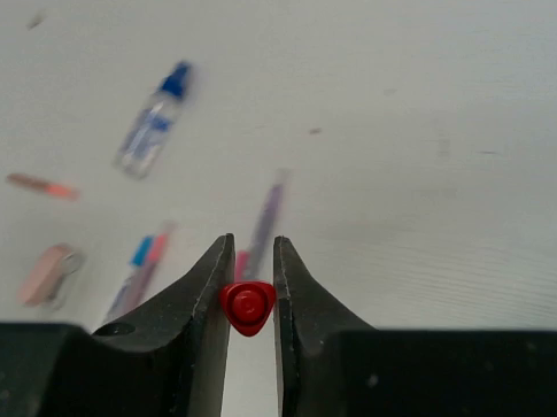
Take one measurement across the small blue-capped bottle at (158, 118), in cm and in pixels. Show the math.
Physical span ≈ 3.3 cm
Edges: (142, 110), (170, 125)
Span in the image = sqrt((170 - 142)^2 + (125 - 110)^2) = 32 px
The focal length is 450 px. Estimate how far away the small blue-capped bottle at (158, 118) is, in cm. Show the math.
Depth = focal length * physical span / span in the image = 450 * 3.3 / 32 = 46.4 cm
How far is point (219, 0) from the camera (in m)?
0.502
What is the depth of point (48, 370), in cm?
3.3
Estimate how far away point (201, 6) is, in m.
0.511
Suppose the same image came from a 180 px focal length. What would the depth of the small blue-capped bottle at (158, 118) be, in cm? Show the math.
Depth = focal length * physical span / span in the image = 180 * 3.3 / 32 = 18.6 cm
